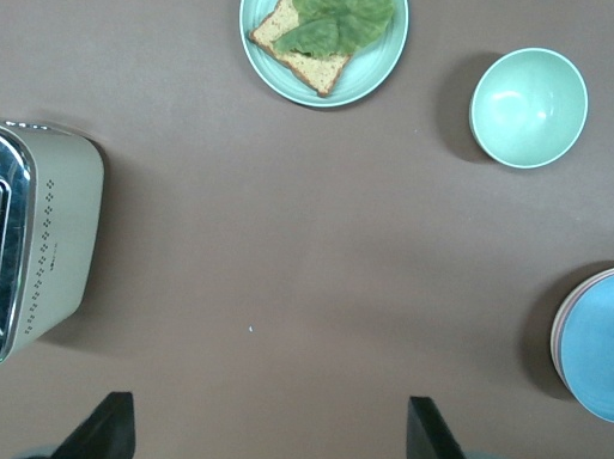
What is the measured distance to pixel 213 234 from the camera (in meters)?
0.613

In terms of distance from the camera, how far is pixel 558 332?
60.3cm

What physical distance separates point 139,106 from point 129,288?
240 millimetres

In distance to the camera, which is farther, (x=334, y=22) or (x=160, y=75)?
(x=160, y=75)

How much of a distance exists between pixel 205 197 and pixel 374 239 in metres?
0.228

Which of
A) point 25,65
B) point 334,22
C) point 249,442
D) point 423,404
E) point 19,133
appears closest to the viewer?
point 423,404

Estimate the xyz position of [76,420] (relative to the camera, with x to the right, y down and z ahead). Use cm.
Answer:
(-33.3, 27.5, 64.9)

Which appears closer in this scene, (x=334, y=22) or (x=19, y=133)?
(x=19, y=133)

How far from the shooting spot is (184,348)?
2.085ft

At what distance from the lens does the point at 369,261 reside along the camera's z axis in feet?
2.034

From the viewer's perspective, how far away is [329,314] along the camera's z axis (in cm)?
63.0

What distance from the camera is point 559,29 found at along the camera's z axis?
0.581 metres

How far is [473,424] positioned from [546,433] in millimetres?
107

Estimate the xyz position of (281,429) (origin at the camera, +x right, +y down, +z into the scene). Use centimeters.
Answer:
(-3.6, 28.8, 65.4)

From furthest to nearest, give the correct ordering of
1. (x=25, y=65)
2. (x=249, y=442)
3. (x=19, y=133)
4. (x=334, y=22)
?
(x=249, y=442), (x=25, y=65), (x=334, y=22), (x=19, y=133)

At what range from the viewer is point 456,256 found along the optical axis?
2.035 ft

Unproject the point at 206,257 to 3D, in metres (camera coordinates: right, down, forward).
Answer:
(-0.134, 0.038, 0.617)

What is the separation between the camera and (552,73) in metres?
0.562

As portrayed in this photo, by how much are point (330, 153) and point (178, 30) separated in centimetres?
24.1

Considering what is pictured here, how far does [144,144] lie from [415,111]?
34.9cm

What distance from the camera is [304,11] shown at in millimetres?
546

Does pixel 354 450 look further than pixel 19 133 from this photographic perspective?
Yes

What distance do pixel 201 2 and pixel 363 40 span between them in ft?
0.666
